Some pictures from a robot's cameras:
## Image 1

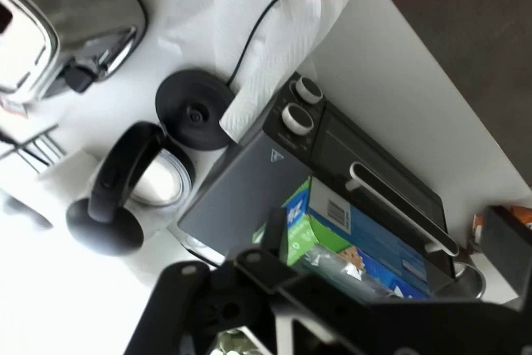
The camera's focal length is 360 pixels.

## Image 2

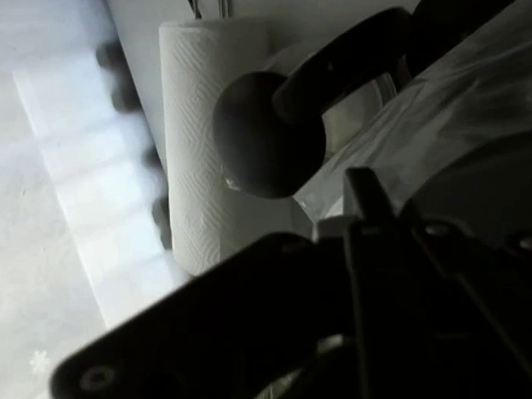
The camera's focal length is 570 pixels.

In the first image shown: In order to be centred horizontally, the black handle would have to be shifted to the right.
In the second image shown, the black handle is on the right.
